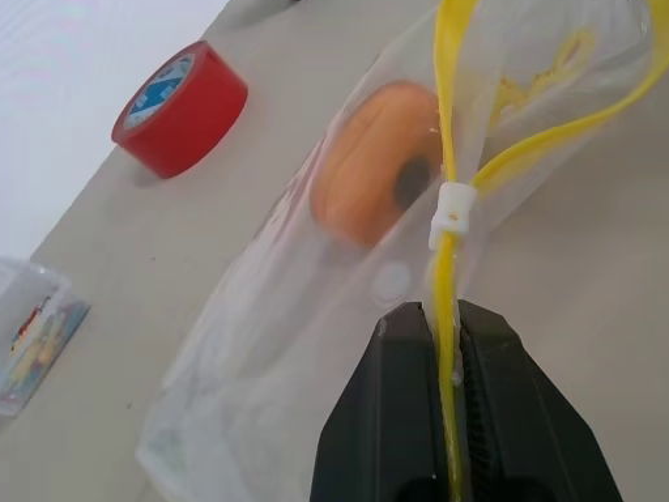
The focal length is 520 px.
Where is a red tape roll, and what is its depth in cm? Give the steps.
Position in the image: (192, 100)
Edges: (137, 157), (227, 66)
Span in the image = √((227 − 137)² + (157 − 66)²) = 128 px
Physical span ≈ 9.9 cm
Distance = focal length × physical span / span in the image = 520 × 9.9 / 128 = 40.2 cm
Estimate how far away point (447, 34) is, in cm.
11.4
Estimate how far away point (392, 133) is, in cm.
19.1
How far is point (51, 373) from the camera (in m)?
0.341
